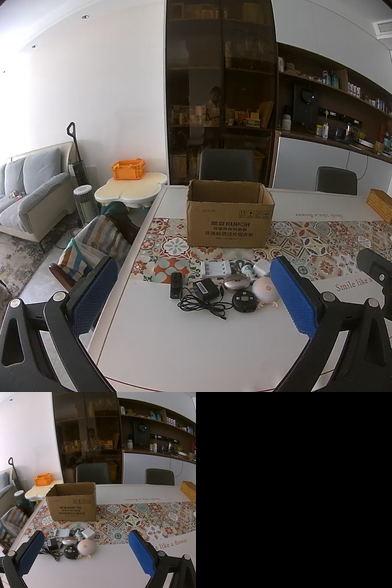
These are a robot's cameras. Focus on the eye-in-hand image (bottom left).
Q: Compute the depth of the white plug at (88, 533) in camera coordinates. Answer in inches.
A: The white plug at (88, 533) sits about 16.9in away.
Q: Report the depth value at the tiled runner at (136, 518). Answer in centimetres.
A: The camera is 50.8cm from the tiled runner at (136, 518).
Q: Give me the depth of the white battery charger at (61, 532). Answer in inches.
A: The white battery charger at (61, 532) sits about 18.7in away.
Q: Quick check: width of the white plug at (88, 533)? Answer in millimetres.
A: Probably around 53mm.
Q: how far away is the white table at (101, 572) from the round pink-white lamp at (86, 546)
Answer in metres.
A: Just about 0.115m.
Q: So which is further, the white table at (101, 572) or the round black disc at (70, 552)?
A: Looks like the round black disc.
